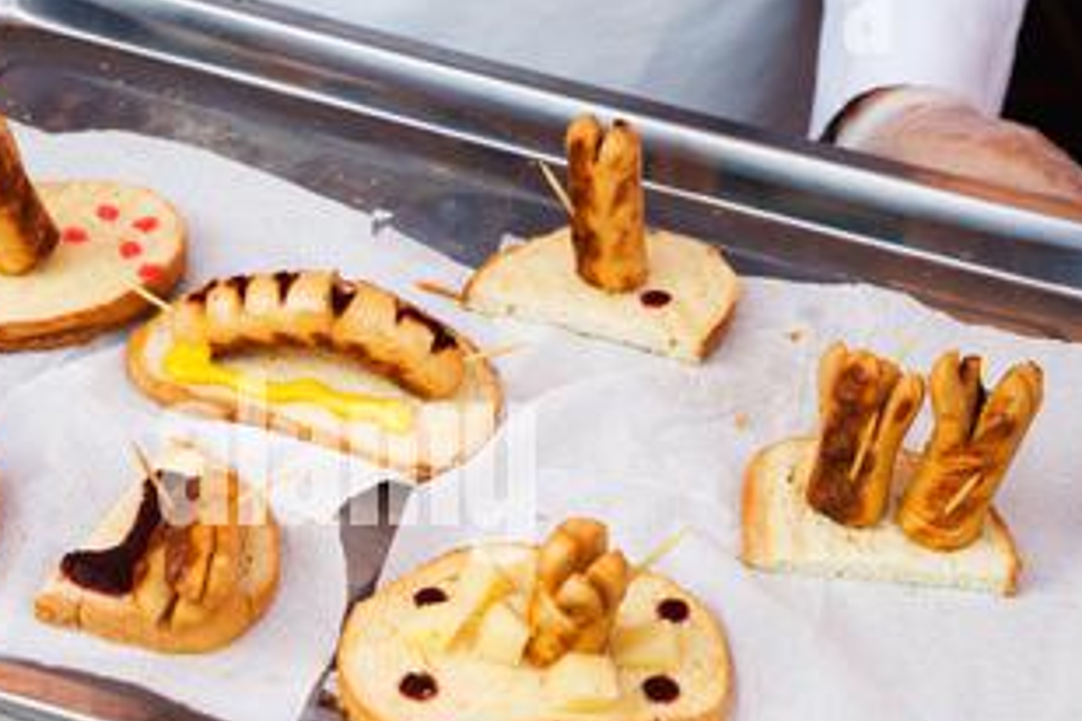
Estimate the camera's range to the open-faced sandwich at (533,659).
1002 mm

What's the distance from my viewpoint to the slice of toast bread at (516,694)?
991 mm

